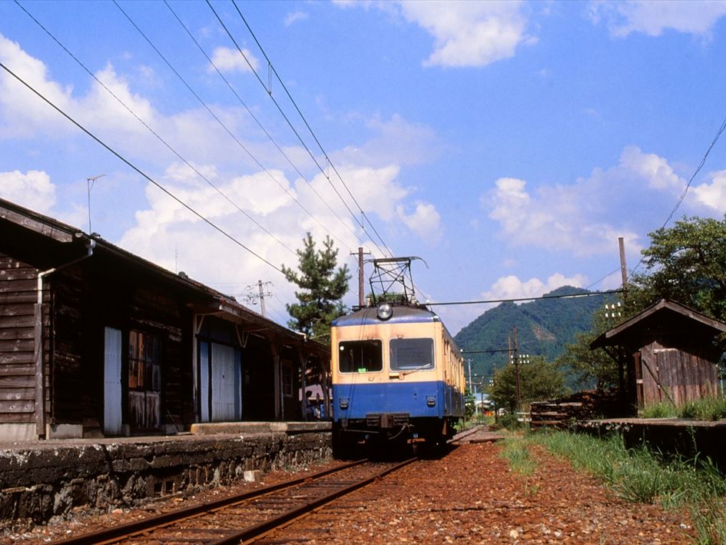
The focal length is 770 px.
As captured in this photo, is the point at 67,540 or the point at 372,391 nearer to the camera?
the point at 67,540

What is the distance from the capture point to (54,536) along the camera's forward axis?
619cm

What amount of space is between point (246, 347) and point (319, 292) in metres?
20.8

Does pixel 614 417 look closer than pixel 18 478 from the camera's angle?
No

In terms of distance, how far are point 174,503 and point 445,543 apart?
3.94 meters

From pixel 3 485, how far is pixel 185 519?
1.61 metres

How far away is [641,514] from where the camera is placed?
6027 mm

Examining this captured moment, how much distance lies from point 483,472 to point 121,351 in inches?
240

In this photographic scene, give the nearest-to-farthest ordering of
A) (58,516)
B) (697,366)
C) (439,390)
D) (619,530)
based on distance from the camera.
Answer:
(619,530), (58,516), (439,390), (697,366)

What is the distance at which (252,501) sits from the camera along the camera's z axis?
8197 millimetres

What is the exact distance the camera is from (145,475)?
8.10 meters

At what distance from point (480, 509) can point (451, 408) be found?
893 cm

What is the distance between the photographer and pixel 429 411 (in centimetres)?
1408

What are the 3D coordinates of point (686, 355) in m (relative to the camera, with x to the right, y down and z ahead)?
(7.25, 1.86, 17.44)

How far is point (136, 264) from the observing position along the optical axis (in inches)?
475

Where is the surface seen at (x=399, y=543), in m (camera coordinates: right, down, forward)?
(0.26, 1.91, 5.42)

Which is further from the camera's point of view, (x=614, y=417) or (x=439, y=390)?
(x=614, y=417)

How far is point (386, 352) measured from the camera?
14424 mm

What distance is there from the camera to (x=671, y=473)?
7.13 meters

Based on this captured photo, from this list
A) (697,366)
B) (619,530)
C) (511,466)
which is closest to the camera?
(619,530)

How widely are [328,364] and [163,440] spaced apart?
18.1m

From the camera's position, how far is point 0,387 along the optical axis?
10.7 metres

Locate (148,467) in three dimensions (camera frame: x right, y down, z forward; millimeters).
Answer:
(-2284, 2080, 8119)
